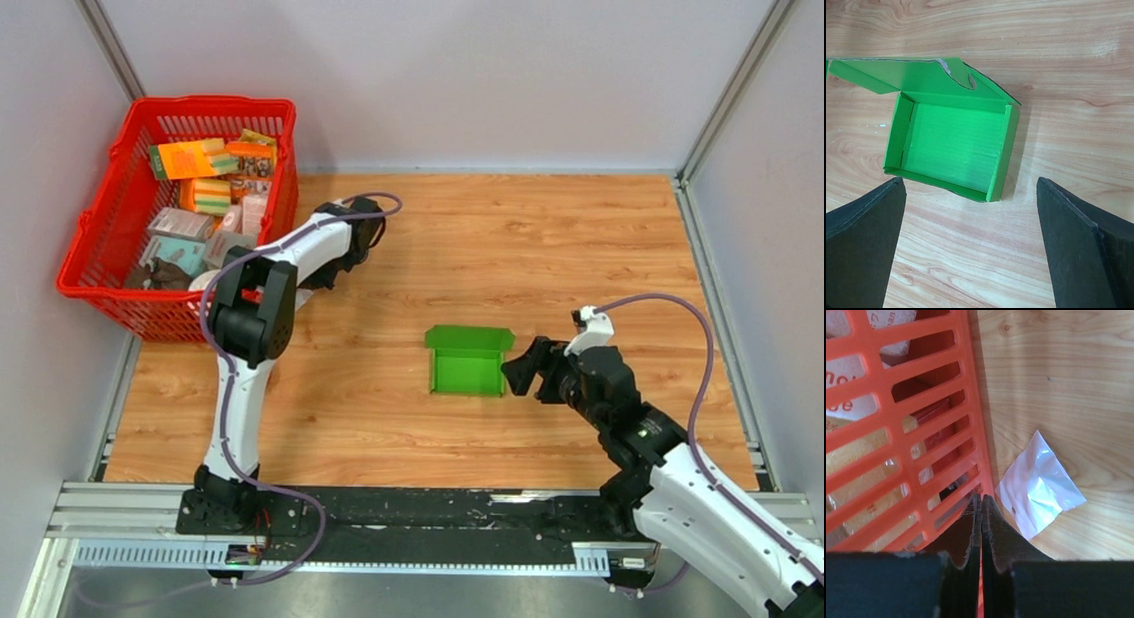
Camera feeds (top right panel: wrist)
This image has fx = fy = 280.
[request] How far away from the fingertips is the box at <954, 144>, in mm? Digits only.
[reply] 125
